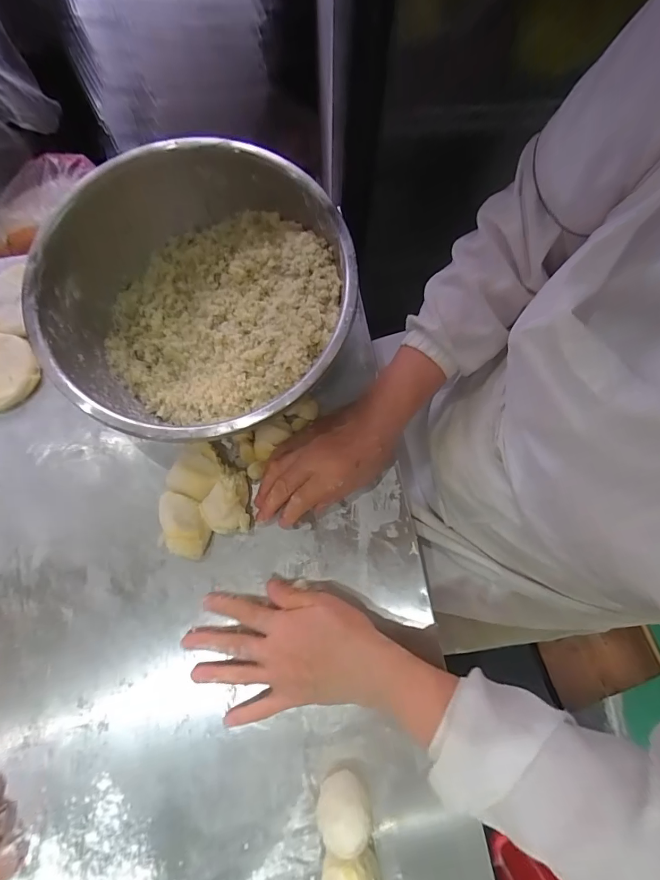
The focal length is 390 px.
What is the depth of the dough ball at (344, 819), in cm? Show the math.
Opposite edges: (336, 769), (350, 859)
Actual span ≈ 7.7 cm
Span in pixels = sqrt((350 - 336)^2 + (859 - 769)^2) = 91 px
Depth = focal length * actual span / span in pixels = 390 * 7.7 / 91 = 33.0 cm
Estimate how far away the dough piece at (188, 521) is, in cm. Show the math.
Opposite edges: (177, 493), (192, 560)
Actual span ≈ 6.8 cm
Span in pixels = sqrt((192 - 177)^2 + (560 - 493)^2) = 69 px
Depth = focal length * actual span / span in pixels = 390 * 6.8 / 69 = 38.4 cm
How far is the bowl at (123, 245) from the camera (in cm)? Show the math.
Opposite edges: (20, 293), (358, 293)
Actual span ≈ 34.1 cm
Span in pixels = 358 - 20 = 338 px
Depth = focal length * actual span / span in pixels = 390 * 34.1 / 338 = 39.3 cm
